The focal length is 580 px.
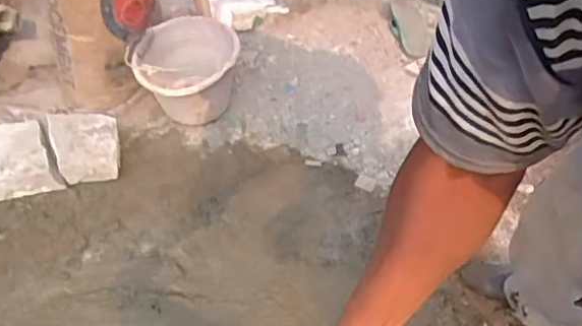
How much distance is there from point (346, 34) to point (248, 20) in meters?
0.314

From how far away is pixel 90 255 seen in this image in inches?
53.33

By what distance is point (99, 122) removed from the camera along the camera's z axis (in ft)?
4.948

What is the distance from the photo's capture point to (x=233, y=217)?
55.97 inches

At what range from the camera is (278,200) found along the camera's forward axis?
1.458 m

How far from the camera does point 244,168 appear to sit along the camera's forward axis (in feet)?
5.009

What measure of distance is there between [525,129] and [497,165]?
0.146 feet

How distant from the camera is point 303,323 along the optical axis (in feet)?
4.178

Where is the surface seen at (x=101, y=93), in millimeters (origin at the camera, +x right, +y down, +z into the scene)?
(-500, -182, 1594)

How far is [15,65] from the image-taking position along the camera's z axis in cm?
170.6

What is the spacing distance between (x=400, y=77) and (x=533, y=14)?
152.7cm

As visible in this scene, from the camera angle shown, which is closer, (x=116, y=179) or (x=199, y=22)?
(x=116, y=179)

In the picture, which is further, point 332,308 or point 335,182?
point 335,182

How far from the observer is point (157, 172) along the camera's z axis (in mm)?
1491

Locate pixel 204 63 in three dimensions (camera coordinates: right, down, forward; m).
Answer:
(-0.245, -0.283, 1.696)

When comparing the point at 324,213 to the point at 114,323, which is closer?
the point at 114,323

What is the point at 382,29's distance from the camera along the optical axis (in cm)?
193.4

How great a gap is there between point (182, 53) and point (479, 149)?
136.1cm

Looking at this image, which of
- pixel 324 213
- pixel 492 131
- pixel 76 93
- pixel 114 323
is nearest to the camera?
pixel 492 131

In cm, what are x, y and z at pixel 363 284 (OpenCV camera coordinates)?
(6.4, 10.7, 50.7)

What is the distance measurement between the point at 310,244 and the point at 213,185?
28.9cm

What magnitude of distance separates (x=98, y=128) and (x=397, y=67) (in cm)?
88.0

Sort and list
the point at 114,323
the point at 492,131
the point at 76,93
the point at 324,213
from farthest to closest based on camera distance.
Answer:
the point at 76,93 → the point at 324,213 → the point at 114,323 → the point at 492,131
